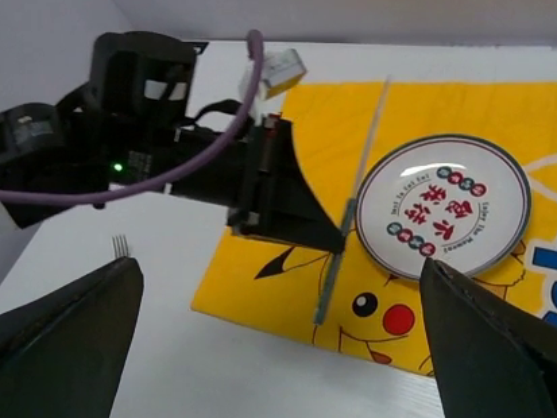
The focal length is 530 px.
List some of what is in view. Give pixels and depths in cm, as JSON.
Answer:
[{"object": "fork", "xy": [120, 246], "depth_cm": 79.2}]

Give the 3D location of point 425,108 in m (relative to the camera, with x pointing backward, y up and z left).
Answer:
(-0.706, 0.136, -0.199)

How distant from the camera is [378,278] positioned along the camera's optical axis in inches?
23.66

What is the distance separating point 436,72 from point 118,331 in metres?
0.695

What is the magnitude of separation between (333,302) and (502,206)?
0.716 ft

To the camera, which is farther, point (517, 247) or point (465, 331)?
point (517, 247)

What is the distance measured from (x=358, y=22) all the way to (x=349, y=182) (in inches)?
11.14

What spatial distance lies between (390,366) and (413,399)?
0.135ft

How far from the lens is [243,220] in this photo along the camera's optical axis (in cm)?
42.4

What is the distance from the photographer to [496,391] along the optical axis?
91 mm

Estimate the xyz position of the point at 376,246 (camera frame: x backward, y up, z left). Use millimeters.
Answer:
(-611, -43, -115)

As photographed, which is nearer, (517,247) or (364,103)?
(517,247)

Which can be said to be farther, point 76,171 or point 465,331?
point 76,171

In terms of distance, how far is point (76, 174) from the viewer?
0.394m

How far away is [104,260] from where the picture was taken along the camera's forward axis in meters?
0.799

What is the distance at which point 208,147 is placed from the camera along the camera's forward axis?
1.337 feet

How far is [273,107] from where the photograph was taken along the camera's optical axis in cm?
82.7

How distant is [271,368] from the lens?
59.7 cm
